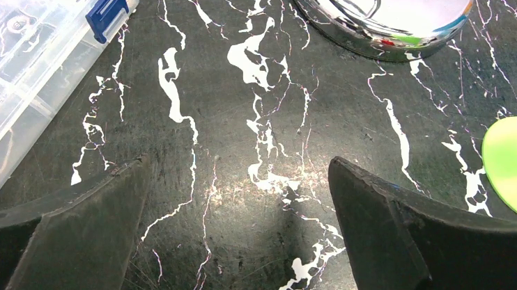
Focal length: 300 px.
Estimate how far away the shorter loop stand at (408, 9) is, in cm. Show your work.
Actual size ~ 12.4 cm
Endpoints: (299, 9), (469, 9)
Apparent size = 469 - 299 = 170 px
Depth = focal length * actual size / apparent size = 300 * 12.4 / 170 = 21.9 cm
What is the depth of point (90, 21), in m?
0.152
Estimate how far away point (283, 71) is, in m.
0.203
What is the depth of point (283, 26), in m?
0.215
